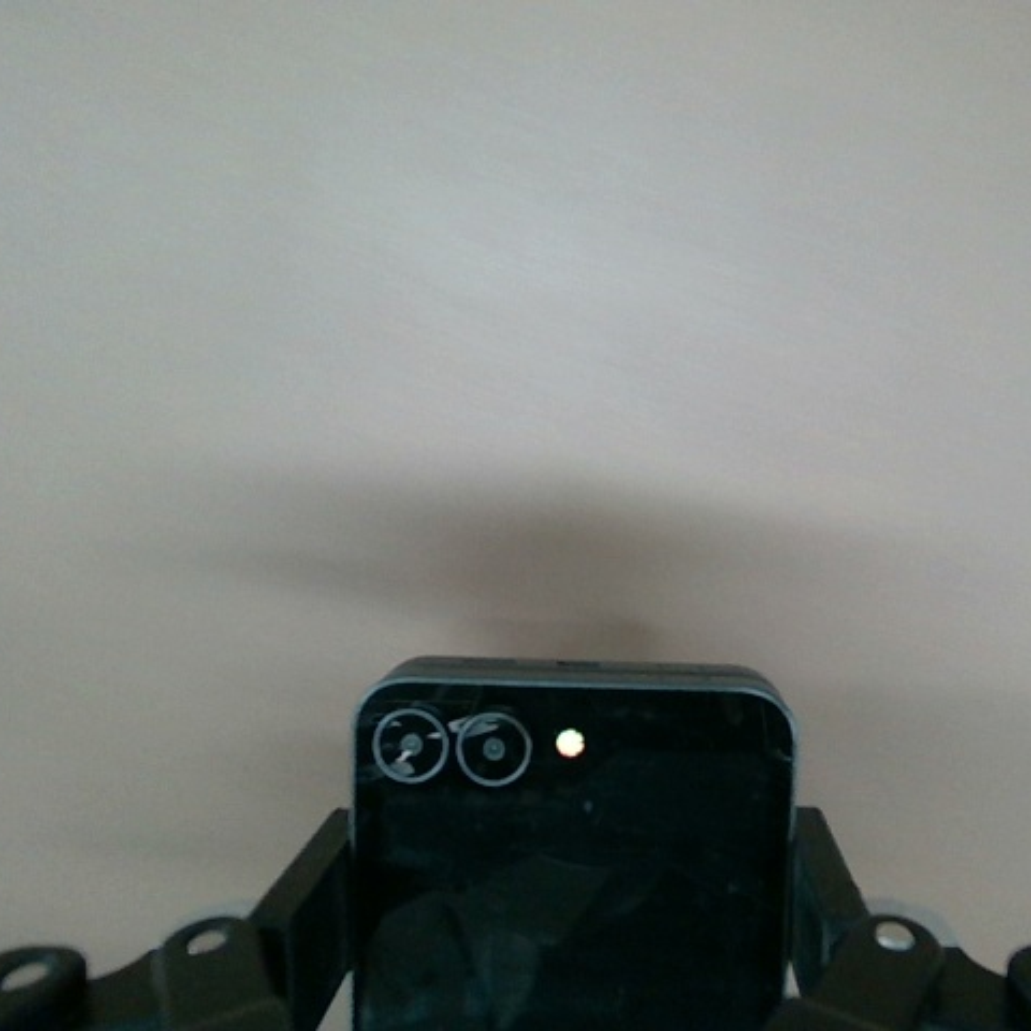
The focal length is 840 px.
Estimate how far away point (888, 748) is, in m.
0.245
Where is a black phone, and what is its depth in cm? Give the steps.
Location: (570, 836)
Edge pixels: (353, 844), (791, 844)
Size in pixels = 791 − 353 = 438 px
True size ≈ 7.1 cm
Depth = focal length × true size ÷ size in pixels = 840 × 7.1 ÷ 438 = 13.6 cm
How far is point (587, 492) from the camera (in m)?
0.228
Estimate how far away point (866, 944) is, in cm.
10.8
